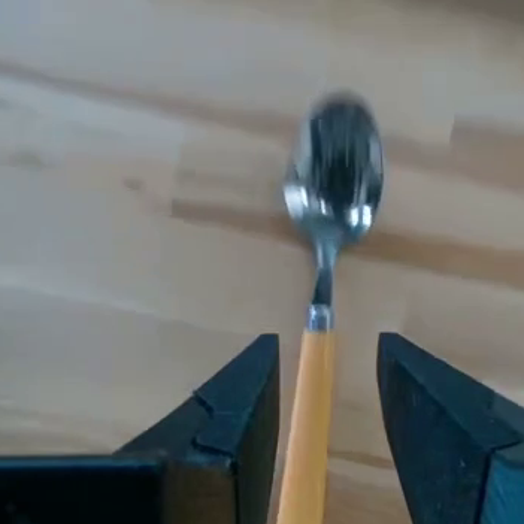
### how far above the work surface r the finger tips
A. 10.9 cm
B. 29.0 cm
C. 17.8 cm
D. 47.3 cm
A.

